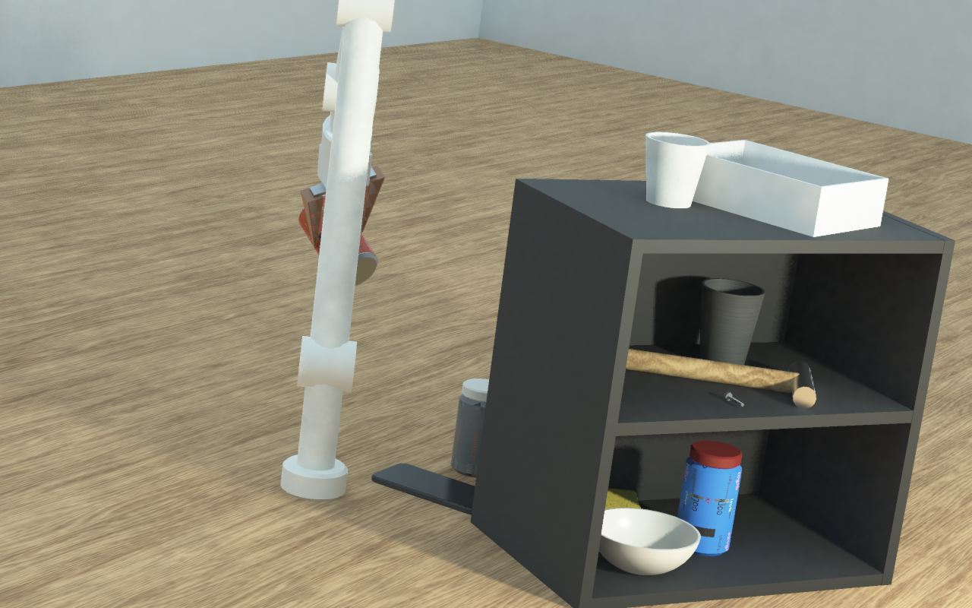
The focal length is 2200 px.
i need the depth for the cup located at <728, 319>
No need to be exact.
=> It's about 2.6 m away.
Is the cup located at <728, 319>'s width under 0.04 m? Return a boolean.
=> False
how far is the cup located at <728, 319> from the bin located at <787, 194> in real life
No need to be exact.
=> approx 0.2 m
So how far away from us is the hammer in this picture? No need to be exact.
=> Around 2.6 m.
